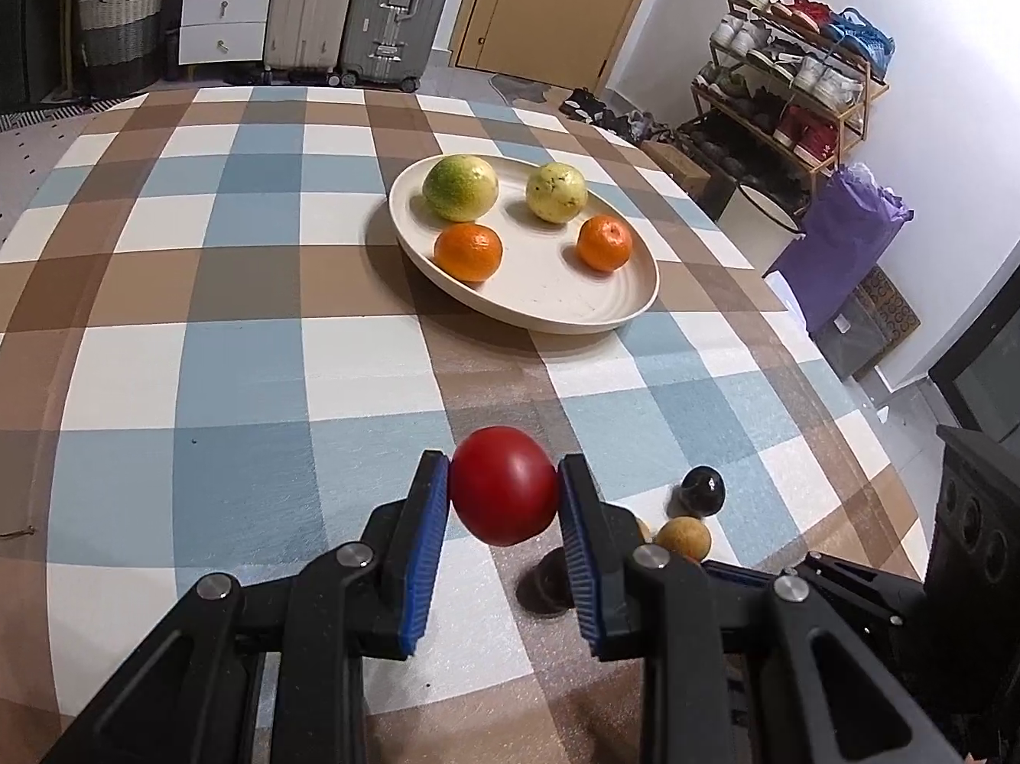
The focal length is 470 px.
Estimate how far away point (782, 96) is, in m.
1.296
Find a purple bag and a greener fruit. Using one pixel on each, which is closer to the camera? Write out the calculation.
Purple bag: pixel (853, 218), depth ~ 102.7 cm
Greener fruit: pixel (462, 184), depth ~ 29.5 cm
Comparison: 29.5 < 102.7
Closer to the camera: greener fruit
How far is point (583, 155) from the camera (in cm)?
50.9
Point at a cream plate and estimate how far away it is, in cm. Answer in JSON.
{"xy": [544, 287], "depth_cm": 30.8}
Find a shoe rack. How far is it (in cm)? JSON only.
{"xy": [785, 29], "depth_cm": 115.3}
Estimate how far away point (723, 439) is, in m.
0.270
